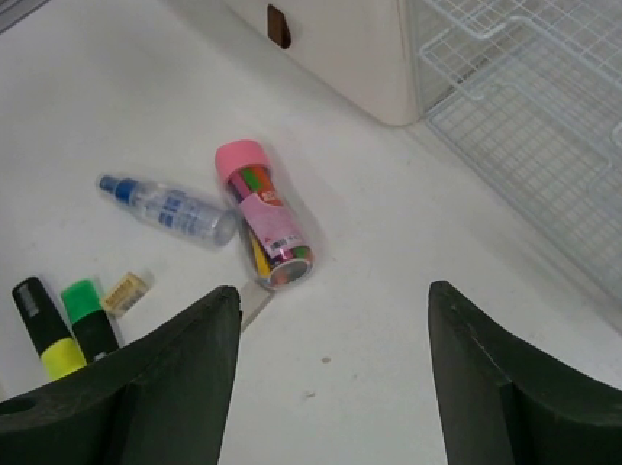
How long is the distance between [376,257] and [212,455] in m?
0.327

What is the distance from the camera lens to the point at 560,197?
425 millimetres

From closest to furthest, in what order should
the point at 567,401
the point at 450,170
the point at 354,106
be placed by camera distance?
1. the point at 567,401
2. the point at 450,170
3. the point at 354,106

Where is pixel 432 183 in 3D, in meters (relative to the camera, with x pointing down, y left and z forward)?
(-0.040, -0.098, 0.455)

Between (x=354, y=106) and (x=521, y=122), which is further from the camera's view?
(x=354, y=106)

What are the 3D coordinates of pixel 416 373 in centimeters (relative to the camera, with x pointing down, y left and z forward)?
(9.8, -7.4, 39.6)

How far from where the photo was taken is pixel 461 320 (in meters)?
0.111

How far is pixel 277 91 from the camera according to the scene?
1.742ft

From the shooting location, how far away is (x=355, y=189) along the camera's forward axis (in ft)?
1.540

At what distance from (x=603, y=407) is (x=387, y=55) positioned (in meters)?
0.369

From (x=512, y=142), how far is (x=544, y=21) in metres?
0.138

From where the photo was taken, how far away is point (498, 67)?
485 millimetres

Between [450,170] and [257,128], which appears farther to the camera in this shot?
[257,128]

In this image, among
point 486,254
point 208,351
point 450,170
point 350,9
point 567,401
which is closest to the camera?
point 567,401

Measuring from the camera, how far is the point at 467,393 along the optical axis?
0.097 metres

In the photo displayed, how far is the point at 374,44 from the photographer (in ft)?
1.302

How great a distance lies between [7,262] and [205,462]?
1.534 feet

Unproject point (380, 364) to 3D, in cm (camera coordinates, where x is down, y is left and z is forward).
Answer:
(9.3, -5.0, 40.5)

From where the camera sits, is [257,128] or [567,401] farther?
[257,128]

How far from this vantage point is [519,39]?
49.1 centimetres

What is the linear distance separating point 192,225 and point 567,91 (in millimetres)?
329

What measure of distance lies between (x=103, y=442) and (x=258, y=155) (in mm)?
403

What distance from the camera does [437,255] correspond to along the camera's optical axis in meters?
0.429
